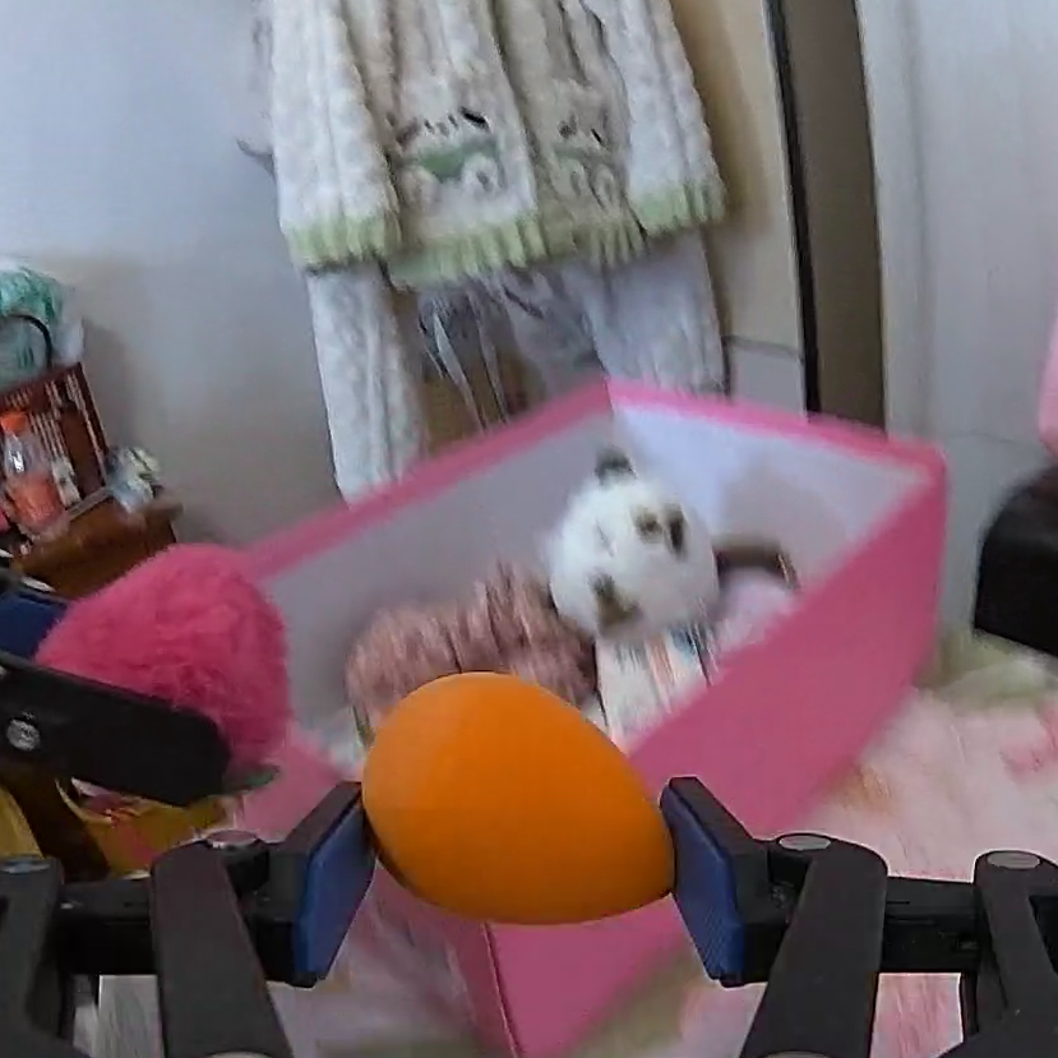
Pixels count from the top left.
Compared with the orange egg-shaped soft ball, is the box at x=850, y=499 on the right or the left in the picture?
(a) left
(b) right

b

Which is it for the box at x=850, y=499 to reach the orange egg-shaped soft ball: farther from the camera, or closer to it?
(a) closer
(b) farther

a

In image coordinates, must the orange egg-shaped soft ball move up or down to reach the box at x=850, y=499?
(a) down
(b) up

b

